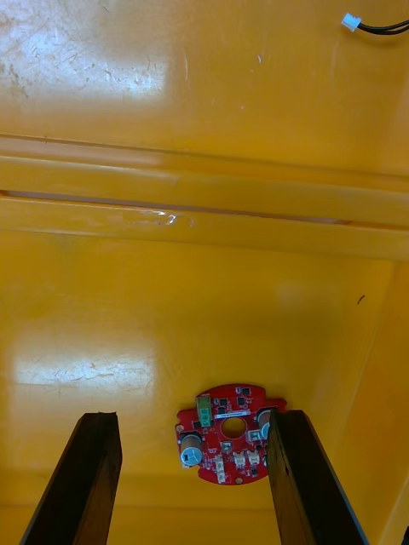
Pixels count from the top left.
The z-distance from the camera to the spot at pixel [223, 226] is 149 mm.
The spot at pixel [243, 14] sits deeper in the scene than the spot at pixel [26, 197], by 32 mm.
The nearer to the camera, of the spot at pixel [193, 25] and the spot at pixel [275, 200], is the spot at pixel [275, 200].
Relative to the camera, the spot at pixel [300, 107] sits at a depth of 192 mm.
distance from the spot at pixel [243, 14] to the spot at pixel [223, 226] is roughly 120 mm
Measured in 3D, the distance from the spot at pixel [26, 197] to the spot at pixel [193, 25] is 127 mm.
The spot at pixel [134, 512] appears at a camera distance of 299 mm.
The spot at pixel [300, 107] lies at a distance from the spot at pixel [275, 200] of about 83 mm.
